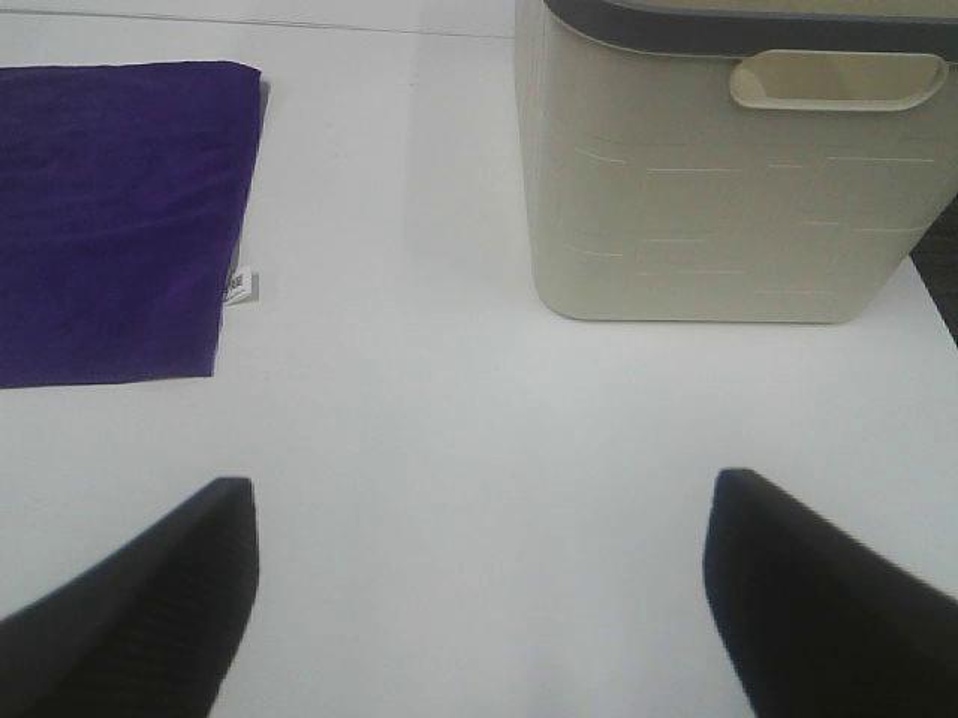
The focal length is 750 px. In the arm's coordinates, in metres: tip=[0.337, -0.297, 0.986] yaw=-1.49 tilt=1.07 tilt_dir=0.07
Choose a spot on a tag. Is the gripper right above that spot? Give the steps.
Tag: at (241, 287)
Going straight down, the gripper lands: below the image
Offset right in the image ~ -0.139 m
Offset up in the image ~ 0.276 m
Image right, in the arm's axes = (cos(yaw), sin(yaw)) = (cos(-1.49), sin(-1.49)) = (0.081, -0.997)
Image up, in the arm's axes = (-sin(yaw), cos(yaw)) = (0.997, 0.081)
Move = offset right * image right + offset up * image up = -0.139 * (0.081, -0.997) + 0.276 * (0.997, 0.081) = (0.264, 0.161) m
Goal = tip + move = (0.337, -0.297) + (0.264, 0.161) = (0.601, -0.136) m
Length of the move = sqrt(0.264**2 + 0.161**2) = 0.309 m
Lined up (within 0.02 m)? 0.309 >= 0.02, so no
